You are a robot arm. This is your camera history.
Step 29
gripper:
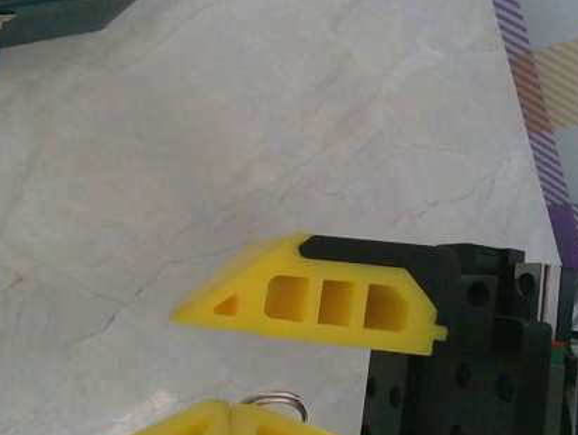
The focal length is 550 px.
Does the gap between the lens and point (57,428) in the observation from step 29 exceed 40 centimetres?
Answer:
No
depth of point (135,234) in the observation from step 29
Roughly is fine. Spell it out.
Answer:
Thirty centimetres
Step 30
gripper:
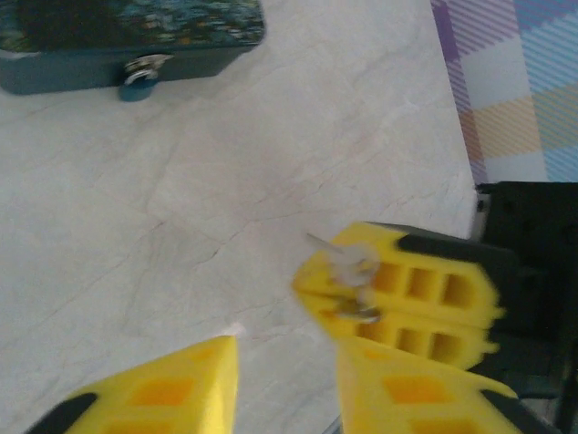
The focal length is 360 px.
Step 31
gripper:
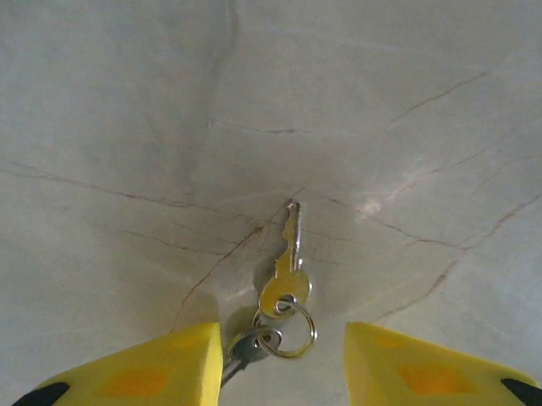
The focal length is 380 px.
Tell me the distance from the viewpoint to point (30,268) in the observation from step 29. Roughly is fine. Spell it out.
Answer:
Twenty-seven centimetres
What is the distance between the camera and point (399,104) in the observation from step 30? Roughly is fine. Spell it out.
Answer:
Forty-seven centimetres
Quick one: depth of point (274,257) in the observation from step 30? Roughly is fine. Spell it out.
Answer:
Thirty-five centimetres
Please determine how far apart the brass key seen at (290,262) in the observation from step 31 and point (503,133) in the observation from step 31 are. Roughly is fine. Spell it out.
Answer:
Six centimetres
